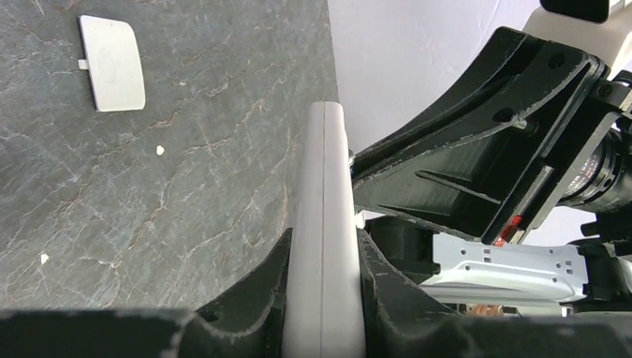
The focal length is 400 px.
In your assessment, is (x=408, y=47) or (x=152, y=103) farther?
(x=408, y=47)

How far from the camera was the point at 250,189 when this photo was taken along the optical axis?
14.92 inches

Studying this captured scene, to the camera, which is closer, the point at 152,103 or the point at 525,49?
the point at 525,49

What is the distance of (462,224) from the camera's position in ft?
0.67

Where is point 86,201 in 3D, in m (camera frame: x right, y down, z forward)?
(-0.118, 0.012, 0.211)

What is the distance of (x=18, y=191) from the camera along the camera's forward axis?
0.586 ft

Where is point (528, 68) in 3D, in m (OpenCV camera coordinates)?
(0.098, -0.051, 0.182)

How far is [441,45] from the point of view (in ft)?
2.22

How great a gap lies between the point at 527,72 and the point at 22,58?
227mm

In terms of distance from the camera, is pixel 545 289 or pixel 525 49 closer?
pixel 525 49

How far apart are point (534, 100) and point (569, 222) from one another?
0.66 m

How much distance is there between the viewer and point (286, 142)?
18.35 inches

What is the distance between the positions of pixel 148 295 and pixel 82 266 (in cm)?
5.3

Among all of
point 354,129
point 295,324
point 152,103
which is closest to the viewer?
point 295,324

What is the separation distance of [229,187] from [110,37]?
15.2cm

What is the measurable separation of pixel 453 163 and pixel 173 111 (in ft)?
0.62

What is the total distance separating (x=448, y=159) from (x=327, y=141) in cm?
7.4

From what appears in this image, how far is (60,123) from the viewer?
199 millimetres

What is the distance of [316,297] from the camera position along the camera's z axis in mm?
80

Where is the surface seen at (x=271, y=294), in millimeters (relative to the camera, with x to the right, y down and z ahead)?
(-9, 24, 83)

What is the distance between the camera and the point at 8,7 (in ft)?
0.59

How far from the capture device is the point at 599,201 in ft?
0.76

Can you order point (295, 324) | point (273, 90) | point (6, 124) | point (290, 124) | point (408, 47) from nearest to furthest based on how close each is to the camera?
1. point (295, 324)
2. point (6, 124)
3. point (273, 90)
4. point (290, 124)
5. point (408, 47)
